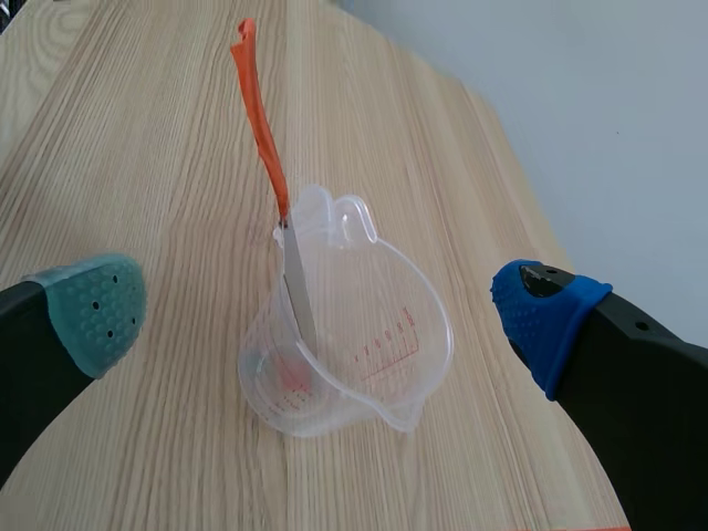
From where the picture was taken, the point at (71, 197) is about 25 cm away.
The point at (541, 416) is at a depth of 36 cm.
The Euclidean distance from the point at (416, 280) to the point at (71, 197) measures 20 cm.
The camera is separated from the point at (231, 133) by 35 cm.
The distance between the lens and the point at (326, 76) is 49 cm.
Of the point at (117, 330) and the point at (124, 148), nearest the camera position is the point at (117, 330).
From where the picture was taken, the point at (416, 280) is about 23 cm away.
